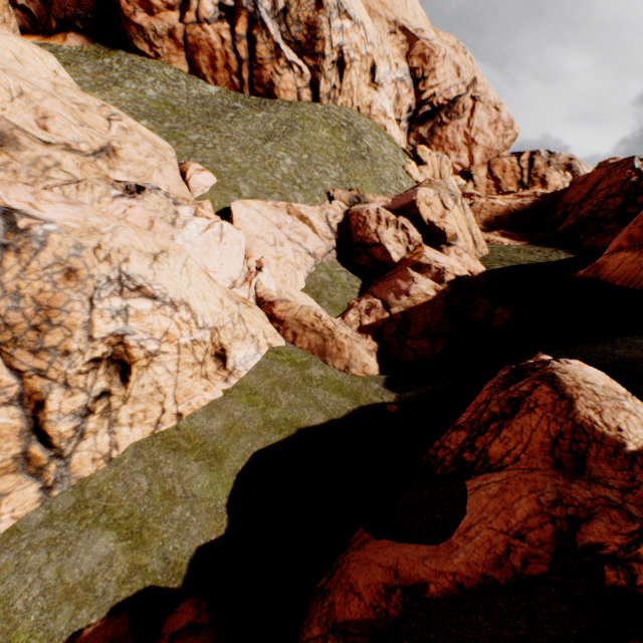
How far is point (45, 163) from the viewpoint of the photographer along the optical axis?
16.1m

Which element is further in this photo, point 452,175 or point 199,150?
point 452,175

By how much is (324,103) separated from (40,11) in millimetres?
34570

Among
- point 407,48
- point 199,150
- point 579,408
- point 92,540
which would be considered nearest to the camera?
point 579,408

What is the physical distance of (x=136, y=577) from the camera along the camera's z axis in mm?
9039

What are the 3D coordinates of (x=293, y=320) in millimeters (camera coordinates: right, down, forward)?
(-1525, -28, 17750)

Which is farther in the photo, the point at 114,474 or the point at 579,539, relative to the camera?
the point at 114,474

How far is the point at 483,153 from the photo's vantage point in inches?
2477

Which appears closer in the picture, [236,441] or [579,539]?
[579,539]

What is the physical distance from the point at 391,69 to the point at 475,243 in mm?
40078

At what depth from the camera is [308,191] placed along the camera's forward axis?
96.8 ft

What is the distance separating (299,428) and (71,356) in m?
8.48

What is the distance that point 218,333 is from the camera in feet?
46.1

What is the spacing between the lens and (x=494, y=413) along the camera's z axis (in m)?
9.34

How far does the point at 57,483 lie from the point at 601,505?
14313 millimetres

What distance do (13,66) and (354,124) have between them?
34131 mm

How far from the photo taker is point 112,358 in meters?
10.4

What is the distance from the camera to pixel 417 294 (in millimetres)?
19828

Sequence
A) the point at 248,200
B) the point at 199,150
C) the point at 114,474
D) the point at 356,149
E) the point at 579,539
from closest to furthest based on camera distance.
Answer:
the point at 579,539 → the point at 114,474 → the point at 248,200 → the point at 199,150 → the point at 356,149

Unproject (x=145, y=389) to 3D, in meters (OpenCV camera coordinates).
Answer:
(-6.26, 2.41, 11.42)

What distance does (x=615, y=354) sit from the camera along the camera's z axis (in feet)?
37.0

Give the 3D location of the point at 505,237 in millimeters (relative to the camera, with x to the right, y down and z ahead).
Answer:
(20500, -9329, 35750)

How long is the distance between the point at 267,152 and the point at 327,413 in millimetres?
27024
